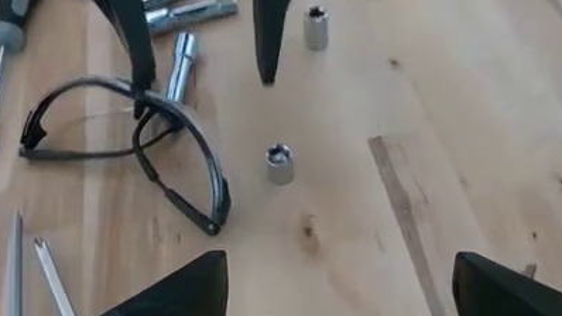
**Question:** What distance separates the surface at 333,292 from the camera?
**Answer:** 23.5 cm

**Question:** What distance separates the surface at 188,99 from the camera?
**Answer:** 31.8 cm

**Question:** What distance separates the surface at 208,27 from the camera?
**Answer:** 35.8 cm

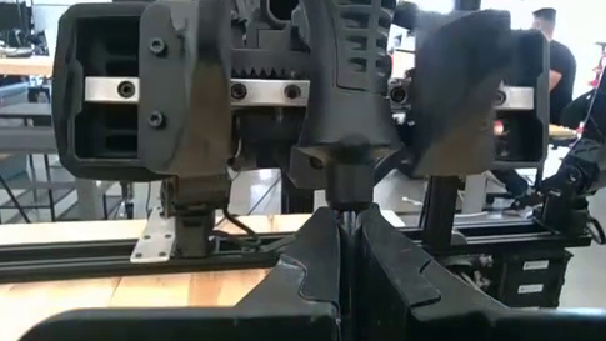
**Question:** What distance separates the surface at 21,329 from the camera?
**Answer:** 45.2 cm

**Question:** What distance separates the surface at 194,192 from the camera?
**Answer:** 54.1 cm

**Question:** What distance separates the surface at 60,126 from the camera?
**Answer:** 14.4 cm

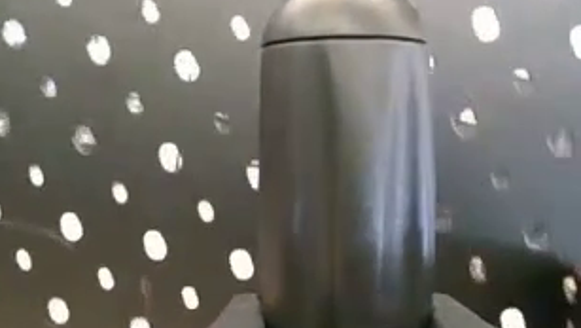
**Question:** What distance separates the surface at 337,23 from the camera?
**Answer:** 8.6 cm

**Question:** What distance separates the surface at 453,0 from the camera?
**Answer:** 16.8 cm

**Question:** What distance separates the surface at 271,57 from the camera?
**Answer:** 9.0 cm

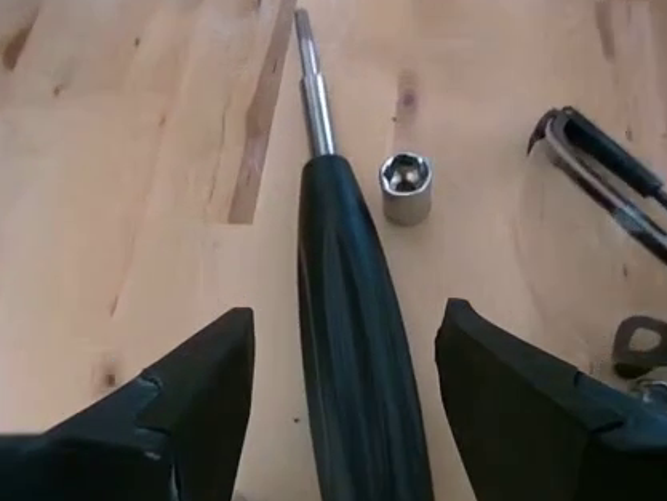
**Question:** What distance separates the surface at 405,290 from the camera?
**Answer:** 16.5 cm

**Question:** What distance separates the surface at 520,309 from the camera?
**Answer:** 15.8 cm

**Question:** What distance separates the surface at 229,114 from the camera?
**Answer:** 20.2 cm

